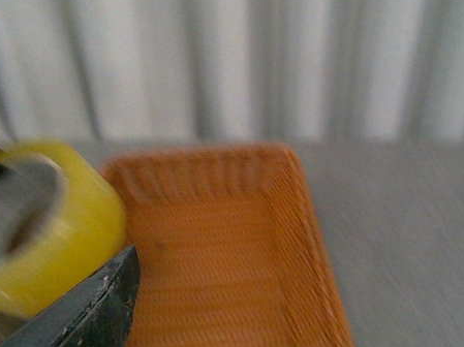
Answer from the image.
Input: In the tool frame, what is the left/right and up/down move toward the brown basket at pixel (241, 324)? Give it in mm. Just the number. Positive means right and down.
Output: -34, 254
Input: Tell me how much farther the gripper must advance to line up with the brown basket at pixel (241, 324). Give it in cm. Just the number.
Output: 18
